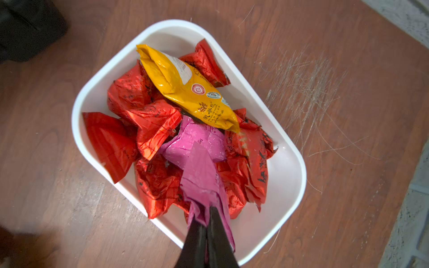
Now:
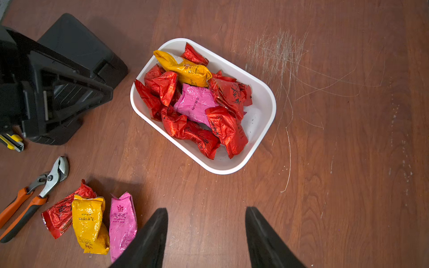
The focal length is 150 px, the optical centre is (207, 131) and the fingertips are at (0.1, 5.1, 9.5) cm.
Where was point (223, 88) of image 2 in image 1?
[250, 153]
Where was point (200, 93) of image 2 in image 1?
[206, 136]
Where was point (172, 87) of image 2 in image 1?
[165, 130]
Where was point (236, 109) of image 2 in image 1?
[262, 195]
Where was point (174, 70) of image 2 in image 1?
[177, 104]
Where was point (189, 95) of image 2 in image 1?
[188, 135]
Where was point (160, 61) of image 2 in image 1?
[152, 76]
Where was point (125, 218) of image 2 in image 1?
out of view
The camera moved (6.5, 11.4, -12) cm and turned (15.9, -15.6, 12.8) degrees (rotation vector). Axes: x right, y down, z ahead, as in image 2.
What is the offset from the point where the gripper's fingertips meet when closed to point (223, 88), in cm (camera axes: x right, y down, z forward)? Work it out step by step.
In image 1: (250, 153)
Lens distortion: small
Without the rotation = (250, 153) rotated by (-15.9, 15.6, -12.8) degrees = (315, 187)
Parallax in y = 187 - 88 = 99 px
Pixels from centre = 187 - 131 = 56 px
Depth = (focal length × move down - pixels from centre × move ahead) / parallax = (150 × 11.4 - 56 × (-12)) / 99 = (1710 - (-672)) / 99 = 2382 / 99 = 24.1 cm
Right of the camera ≈ 2.6 cm
Down from the camera ≈ -6.5 cm
Offset = (right, down, depth) - fingertips = (2.6, -6.5, 24.1) - (0.1, 5.1, 9.5) = (2.5, -11.6, 14.6) cm
Is that point where the fingertips would close? no
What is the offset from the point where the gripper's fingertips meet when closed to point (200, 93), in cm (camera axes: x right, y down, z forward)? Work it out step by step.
In image 1: (206, 136)
Lens distortion: small
Without the rotation = (206, 136) rotated by (-15.9, 15.6, -12.8) degrees = (255, 175)
Parallax in y = 175 - 93 = 82 px
Pixels from centre = 175 - 131 = 44 px
Depth = (focal length × move down - pixels from centre × move ahead) / parallax = (150 × 11.4 - 44 × (-12)) / 82 = (1710 - (-528)) / 82 = 2238 / 82 = 27.3 cm
Right of the camera ≈ -1.3 cm
Down from the camera ≈ -6.5 cm
Offset = (right, down, depth) - fingertips = (-1.3, -6.5, 27.3) - (0.1, 5.1, 9.5) = (-1.4, -11.6, 17.8) cm
Is that point where the fingertips would close? no
